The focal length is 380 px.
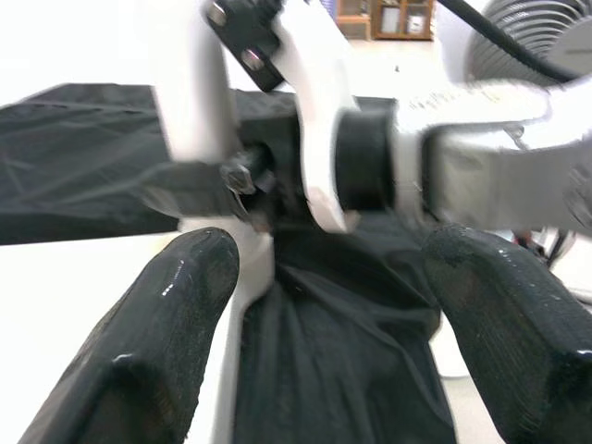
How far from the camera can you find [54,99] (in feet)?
1.792

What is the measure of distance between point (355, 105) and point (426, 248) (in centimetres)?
7.5

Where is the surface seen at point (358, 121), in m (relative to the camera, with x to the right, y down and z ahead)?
(0.021, -0.035, 0.137)

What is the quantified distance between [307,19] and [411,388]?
17.3 cm

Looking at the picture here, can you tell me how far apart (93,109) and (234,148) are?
434 mm

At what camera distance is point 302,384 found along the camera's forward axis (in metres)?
0.183

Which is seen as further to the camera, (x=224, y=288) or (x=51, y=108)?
(x=51, y=108)

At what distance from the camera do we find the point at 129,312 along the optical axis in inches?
2.38

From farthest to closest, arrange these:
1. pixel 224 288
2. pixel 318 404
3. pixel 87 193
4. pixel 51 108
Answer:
pixel 51 108, pixel 87 193, pixel 318 404, pixel 224 288

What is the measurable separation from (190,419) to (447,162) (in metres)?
0.105

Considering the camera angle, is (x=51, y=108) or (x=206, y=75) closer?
(x=206, y=75)

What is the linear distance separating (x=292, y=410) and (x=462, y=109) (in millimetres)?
146

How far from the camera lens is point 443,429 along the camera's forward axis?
0.180 metres

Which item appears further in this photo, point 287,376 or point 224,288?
point 287,376

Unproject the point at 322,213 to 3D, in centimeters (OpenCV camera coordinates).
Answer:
(0.8, -0.2, 14.1)

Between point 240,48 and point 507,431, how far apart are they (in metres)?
0.136

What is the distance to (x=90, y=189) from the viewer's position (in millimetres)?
329

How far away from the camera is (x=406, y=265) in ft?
0.808

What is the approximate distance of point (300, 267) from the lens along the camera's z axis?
9.78 inches

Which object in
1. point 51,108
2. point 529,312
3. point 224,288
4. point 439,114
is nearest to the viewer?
point 529,312

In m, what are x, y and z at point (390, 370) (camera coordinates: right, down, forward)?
(0.046, 0.078, 0.192)

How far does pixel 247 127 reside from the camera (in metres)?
0.157

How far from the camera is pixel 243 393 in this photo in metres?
0.180
